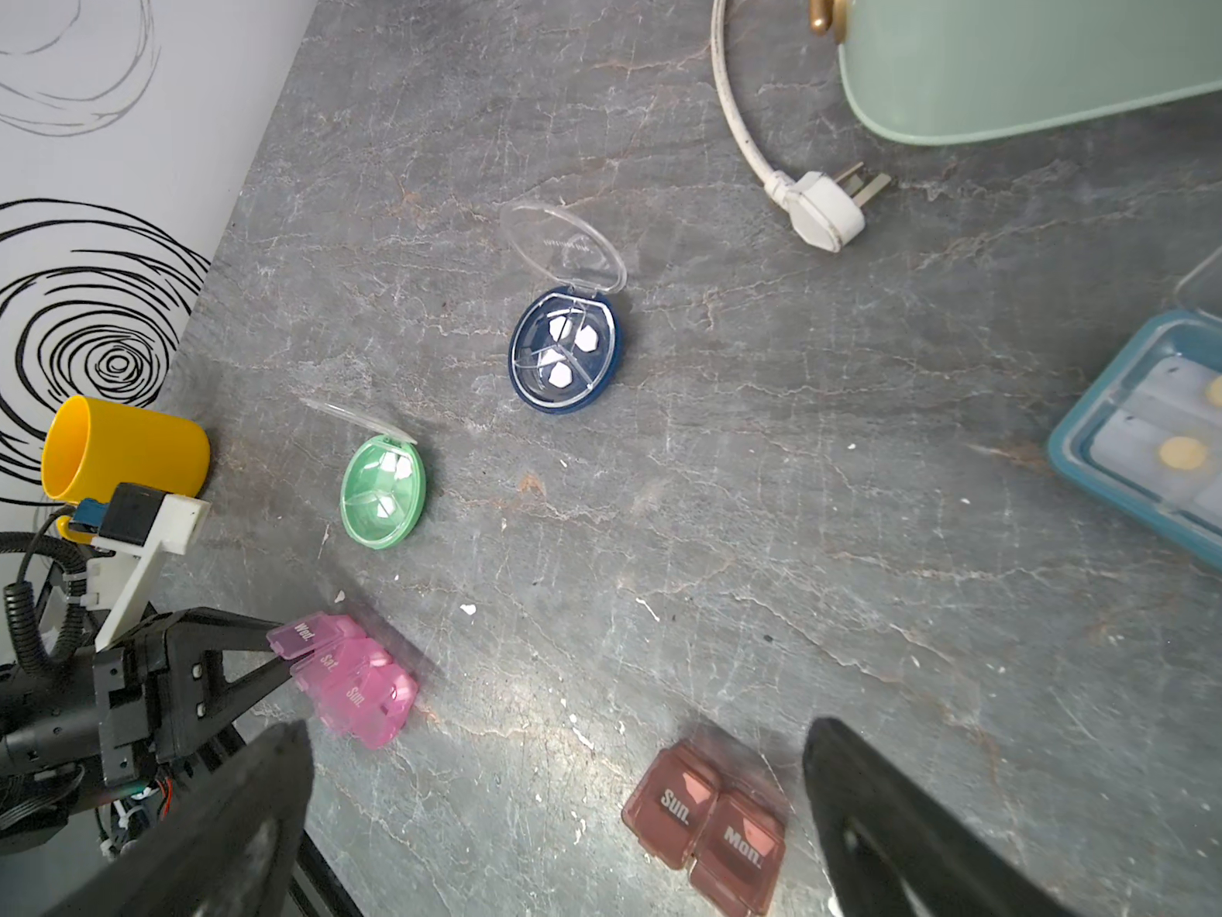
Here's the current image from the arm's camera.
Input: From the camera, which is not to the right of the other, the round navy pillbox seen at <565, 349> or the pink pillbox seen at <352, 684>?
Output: the pink pillbox
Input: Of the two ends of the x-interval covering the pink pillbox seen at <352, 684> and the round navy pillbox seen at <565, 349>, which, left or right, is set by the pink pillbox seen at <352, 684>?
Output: left
